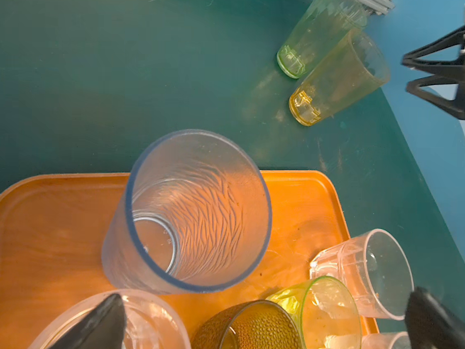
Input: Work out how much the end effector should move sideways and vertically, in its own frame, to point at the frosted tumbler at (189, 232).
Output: It's 6.4cm to the left and 8.7cm down in the gripper's frame.
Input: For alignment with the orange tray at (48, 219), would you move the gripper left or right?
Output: The answer is left.
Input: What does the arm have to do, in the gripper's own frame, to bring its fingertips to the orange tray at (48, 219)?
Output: In the end effector's own frame, reaching the orange tray at (48, 219) takes a move of 16.5cm to the left, 5.7cm down and 10.8cm forward.
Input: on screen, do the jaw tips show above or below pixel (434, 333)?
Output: The jaw tips appear above pixel (434, 333) in the picture.
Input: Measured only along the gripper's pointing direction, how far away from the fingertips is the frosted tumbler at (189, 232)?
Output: Approximately 12.6cm.
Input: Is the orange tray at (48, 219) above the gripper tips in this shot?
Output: Yes.
